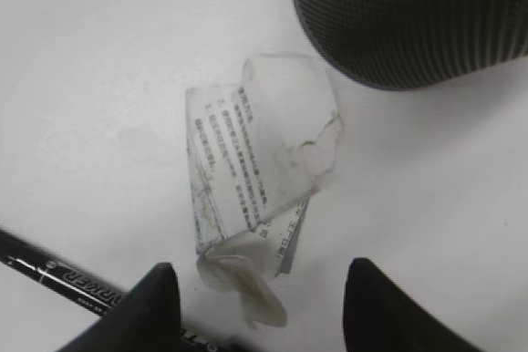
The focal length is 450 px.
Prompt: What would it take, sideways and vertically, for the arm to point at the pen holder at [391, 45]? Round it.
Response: Right 3 centimeters, then up 6 centimeters

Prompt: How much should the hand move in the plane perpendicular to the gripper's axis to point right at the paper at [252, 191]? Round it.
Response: Left 0 centimeters, then up 2 centimeters

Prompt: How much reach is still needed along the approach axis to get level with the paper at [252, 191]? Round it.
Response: 3 centimeters

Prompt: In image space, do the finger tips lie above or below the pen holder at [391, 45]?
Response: Below

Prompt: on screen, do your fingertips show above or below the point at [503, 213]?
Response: Below

